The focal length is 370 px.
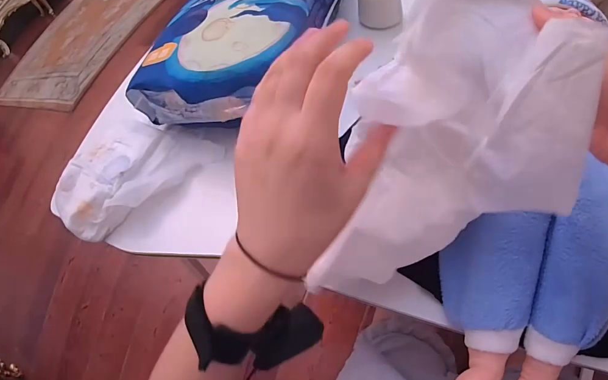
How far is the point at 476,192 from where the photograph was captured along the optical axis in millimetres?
217

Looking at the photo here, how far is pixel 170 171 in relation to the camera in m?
0.453

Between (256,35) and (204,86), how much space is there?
0.258ft

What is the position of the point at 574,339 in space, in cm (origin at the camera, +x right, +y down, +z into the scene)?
(21.7, 11.6, 22.6)

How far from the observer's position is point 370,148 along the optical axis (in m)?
0.229

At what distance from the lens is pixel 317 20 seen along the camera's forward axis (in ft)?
1.427

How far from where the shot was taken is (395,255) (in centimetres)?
27.3

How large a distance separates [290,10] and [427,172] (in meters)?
0.254

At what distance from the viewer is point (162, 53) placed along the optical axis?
0.425 metres

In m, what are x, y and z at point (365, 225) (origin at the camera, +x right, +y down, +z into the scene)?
(0.045, 0.026, 0.270)

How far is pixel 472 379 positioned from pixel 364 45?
0.253 meters

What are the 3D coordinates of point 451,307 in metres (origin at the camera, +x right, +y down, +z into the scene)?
(0.126, 0.101, 0.292)

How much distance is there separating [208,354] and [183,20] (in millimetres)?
423

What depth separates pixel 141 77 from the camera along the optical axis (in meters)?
0.421

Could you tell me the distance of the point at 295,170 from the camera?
0.649ft

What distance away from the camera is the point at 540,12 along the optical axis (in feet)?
0.562
